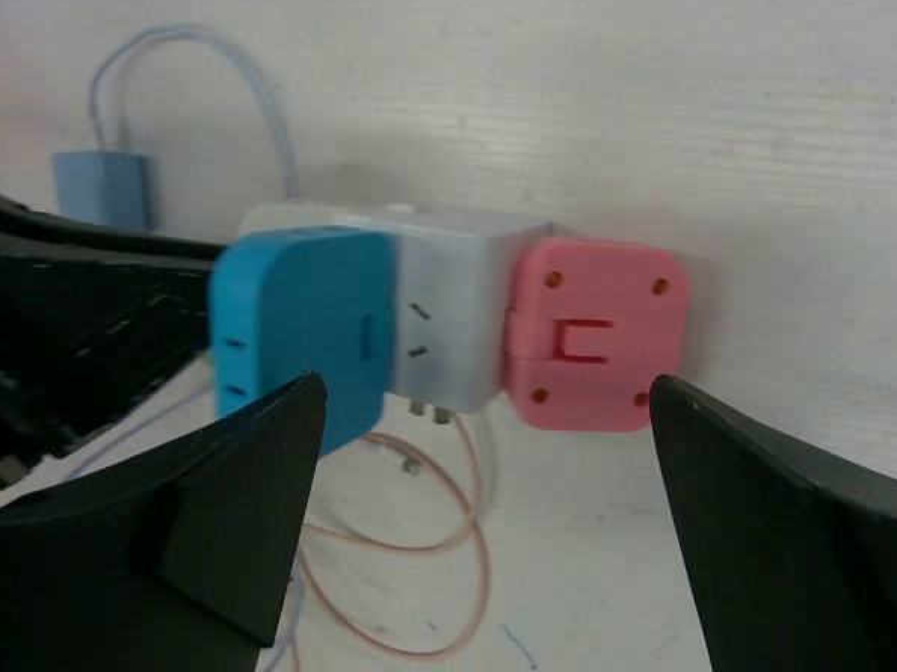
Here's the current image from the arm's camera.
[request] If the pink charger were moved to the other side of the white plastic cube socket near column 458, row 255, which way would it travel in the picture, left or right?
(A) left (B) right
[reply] A
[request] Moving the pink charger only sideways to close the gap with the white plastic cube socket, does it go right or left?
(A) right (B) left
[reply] B
